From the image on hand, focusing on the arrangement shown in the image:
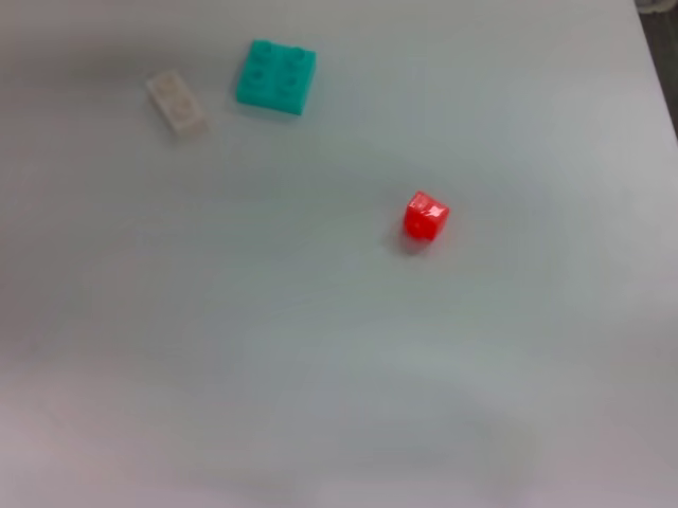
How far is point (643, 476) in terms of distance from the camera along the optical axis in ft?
0.773

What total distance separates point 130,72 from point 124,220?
7.9 cm

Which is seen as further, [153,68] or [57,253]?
[153,68]

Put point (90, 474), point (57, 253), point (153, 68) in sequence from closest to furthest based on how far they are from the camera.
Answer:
1. point (90, 474)
2. point (57, 253)
3. point (153, 68)

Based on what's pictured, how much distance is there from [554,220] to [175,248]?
0.528 feet

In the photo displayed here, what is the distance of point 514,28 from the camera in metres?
0.323

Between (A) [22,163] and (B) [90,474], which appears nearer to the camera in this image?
(B) [90,474]

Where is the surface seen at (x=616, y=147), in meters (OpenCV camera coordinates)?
(0.129, -0.050, 0.295)

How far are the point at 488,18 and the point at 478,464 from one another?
216 mm

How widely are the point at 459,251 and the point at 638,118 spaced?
11.3 centimetres

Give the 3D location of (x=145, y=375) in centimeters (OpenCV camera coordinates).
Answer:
(-7.0, 4.4, 24.5)

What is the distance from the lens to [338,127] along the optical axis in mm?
295

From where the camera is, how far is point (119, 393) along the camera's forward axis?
242mm

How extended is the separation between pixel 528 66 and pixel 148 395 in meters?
0.228

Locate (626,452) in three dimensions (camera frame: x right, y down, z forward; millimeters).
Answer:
(108, 71, 239)

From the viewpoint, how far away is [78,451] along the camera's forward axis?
233mm

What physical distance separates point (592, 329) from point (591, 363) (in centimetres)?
1.4

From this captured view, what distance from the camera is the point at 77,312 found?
0.255 metres

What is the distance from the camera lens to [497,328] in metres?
0.257

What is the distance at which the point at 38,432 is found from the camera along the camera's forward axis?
235 mm

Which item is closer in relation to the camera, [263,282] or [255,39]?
[263,282]

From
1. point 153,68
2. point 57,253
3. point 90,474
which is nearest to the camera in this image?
point 90,474

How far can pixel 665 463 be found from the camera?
238 millimetres
